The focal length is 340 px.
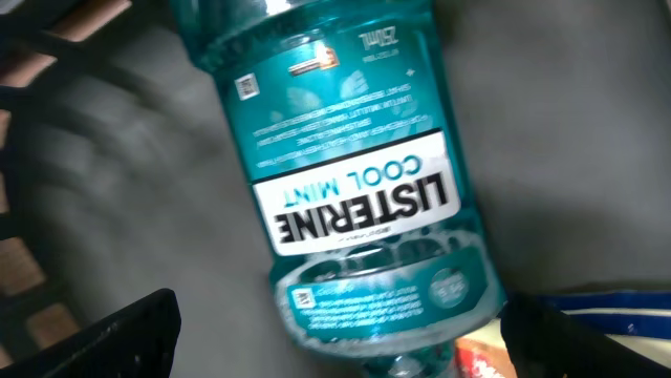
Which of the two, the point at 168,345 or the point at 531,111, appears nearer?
the point at 168,345

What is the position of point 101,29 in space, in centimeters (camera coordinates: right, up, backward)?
(-8.1, 5.5, -11.5)

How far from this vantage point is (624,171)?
0.111m

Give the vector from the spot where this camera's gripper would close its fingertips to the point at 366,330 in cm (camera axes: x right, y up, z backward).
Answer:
(0.9, -0.8, -0.5)

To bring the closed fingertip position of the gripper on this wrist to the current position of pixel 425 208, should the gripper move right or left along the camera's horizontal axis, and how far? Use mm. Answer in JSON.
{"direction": "right", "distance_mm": 26}

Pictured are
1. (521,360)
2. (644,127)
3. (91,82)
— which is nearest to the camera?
(521,360)

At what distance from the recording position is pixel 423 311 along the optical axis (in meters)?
0.099

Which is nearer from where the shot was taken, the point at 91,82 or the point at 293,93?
the point at 293,93

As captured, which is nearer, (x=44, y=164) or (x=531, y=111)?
(x=531, y=111)

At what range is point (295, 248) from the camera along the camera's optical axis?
0.105 m

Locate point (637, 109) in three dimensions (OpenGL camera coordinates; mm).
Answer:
(94, 25, -105)

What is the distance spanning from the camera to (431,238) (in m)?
0.099

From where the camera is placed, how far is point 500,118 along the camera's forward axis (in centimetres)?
11.6

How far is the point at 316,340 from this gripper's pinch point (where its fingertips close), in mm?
19

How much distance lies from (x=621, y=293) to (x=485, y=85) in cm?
8.2

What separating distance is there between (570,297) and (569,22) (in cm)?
9.2

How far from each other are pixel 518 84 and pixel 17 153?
193 millimetres

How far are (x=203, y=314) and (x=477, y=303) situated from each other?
112mm

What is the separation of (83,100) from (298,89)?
97 millimetres

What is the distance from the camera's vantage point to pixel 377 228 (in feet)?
0.321

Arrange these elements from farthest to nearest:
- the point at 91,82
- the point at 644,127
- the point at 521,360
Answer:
1. the point at 91,82
2. the point at 644,127
3. the point at 521,360

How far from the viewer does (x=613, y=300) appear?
0.109 metres

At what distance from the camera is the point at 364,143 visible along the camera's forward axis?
0.312 ft

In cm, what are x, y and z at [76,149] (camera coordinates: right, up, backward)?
(-10.8, 1.6, -13.9)

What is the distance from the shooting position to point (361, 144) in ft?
0.312

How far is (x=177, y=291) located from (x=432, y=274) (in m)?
0.110

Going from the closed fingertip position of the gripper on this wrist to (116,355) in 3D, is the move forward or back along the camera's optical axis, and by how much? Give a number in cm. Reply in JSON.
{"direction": "back", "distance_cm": 2.3}
